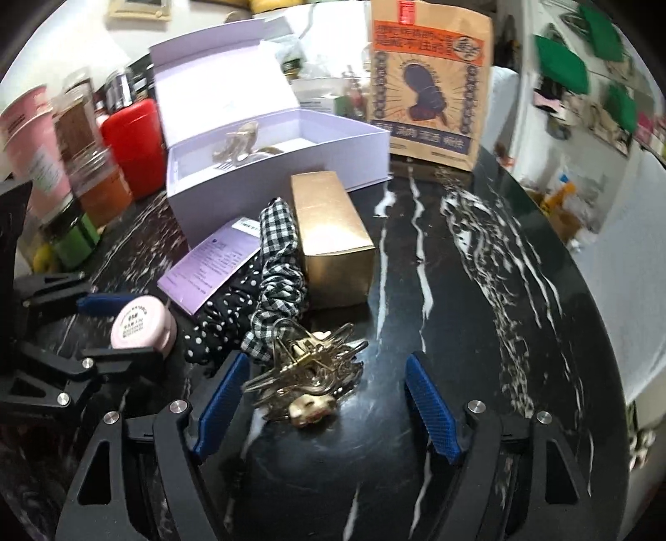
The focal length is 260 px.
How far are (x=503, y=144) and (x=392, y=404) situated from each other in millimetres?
2252

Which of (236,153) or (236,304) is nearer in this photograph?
(236,304)

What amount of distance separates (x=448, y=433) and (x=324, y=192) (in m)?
0.153

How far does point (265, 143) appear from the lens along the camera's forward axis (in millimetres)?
369

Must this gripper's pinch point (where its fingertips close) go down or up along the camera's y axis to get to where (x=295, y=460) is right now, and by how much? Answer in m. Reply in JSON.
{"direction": "down", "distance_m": 0.046}

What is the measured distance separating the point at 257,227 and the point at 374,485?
188 mm

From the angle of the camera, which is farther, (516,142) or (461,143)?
(516,142)

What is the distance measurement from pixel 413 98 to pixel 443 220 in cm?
18.2

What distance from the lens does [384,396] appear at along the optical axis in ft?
0.388

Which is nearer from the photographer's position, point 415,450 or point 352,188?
point 415,450

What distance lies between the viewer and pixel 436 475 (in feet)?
0.286

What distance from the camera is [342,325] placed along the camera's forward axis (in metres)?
0.146

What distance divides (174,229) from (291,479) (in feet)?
0.840

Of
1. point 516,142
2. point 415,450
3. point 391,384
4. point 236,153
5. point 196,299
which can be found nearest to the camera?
point 415,450

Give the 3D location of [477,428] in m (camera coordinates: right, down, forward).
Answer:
(0.046, 0.044, 0.059)

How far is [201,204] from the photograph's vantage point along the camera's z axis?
0.182 metres

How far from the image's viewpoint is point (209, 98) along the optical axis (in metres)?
0.303

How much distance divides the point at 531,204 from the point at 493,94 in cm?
35.3

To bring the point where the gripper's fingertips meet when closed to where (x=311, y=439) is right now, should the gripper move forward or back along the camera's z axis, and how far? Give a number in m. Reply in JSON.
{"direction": "back", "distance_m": 0.023}

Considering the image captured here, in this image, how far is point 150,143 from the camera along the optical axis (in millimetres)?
272

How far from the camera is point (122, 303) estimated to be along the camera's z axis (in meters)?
0.141

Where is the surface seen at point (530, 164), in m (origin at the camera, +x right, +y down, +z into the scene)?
(1.574, -0.928, 1.358)

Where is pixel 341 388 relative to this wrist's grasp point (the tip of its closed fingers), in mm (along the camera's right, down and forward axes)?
(5, 15, -11)

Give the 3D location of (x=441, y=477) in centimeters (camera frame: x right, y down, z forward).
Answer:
(5.3, 9.1, 8.6)

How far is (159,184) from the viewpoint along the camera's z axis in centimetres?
31.8

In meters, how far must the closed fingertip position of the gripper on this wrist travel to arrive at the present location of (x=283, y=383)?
0.032

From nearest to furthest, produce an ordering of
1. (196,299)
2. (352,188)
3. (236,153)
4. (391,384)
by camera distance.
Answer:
(391,384) < (196,299) < (352,188) < (236,153)
